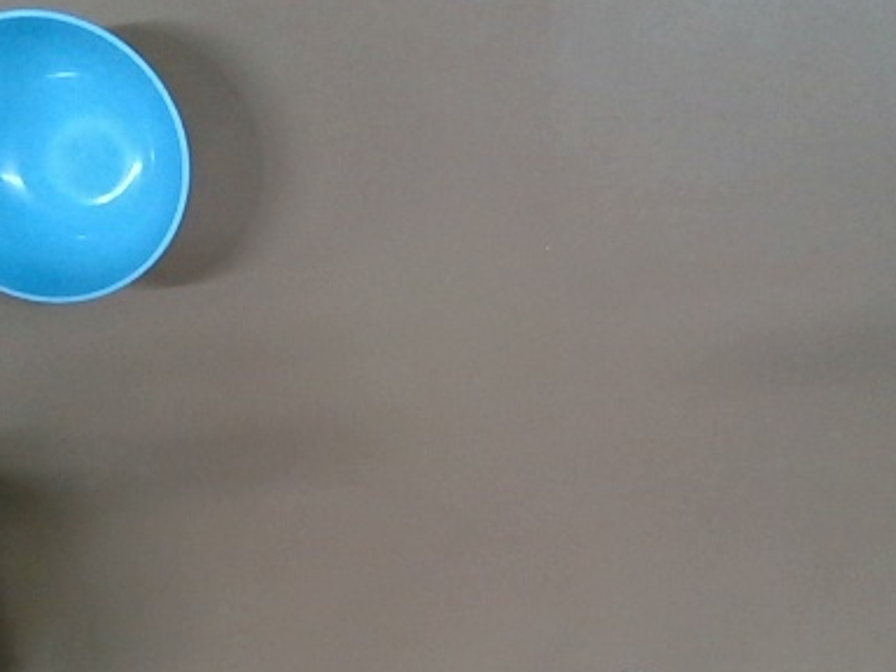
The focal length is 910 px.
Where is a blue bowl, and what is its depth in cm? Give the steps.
Position in the image: (40, 134)
Opposite edges: (43, 12), (43, 299)
Size in pixels = 299 - 12 = 287 px
Real size: about 13.3 cm
Depth = focal length * real size / size in pixels = 910 * 13.3 / 287 = 42.2 cm
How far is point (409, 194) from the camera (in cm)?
48.1
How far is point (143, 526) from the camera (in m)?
0.531
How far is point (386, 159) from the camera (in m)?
0.475
